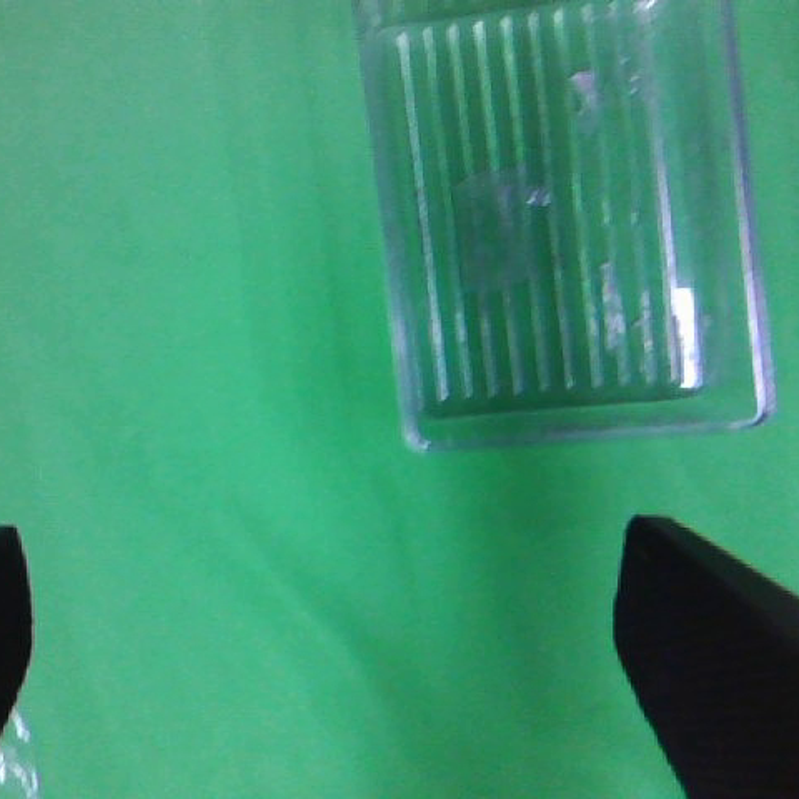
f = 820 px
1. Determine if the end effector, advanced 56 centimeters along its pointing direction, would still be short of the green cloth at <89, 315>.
No.
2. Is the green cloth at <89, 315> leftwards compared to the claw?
Yes.
